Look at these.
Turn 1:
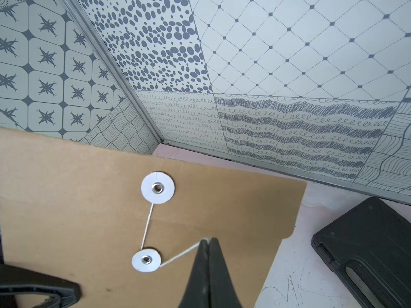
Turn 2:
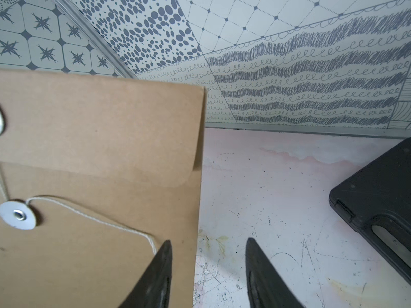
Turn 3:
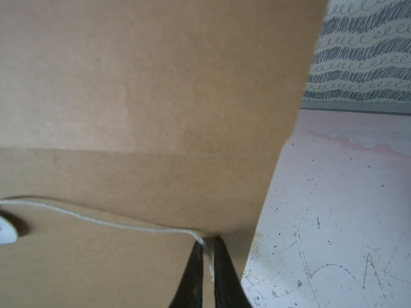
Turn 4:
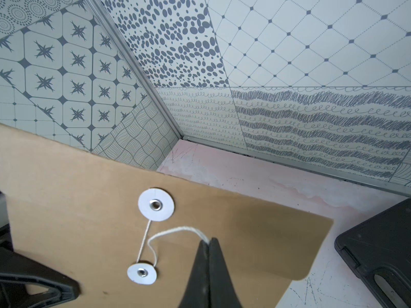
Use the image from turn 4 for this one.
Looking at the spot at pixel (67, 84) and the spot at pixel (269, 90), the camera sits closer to the spot at pixel (269, 90).
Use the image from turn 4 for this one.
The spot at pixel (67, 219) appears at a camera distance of 13.0 cm.
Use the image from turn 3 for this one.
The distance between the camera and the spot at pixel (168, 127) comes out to 5.7 cm.
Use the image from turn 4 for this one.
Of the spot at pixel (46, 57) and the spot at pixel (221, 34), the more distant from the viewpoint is the spot at pixel (46, 57).
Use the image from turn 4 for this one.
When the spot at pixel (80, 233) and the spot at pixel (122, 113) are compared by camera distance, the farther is the spot at pixel (122, 113).
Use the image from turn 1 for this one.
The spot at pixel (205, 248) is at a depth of 8.5 cm.
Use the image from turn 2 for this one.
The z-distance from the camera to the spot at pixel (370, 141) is 40.4 cm.
